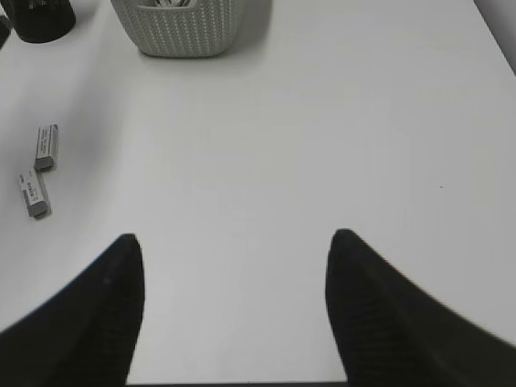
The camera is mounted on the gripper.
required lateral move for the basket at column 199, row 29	Left
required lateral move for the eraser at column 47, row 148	Left
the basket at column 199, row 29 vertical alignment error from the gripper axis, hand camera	Up by 1.3 centimetres
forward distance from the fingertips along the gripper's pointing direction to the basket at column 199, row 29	41.2 centimetres
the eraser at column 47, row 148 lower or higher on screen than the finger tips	Higher
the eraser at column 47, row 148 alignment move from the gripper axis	Left by 18.1 centimetres, down by 8.9 centimetres
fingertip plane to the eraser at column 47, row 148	32.2 centimetres
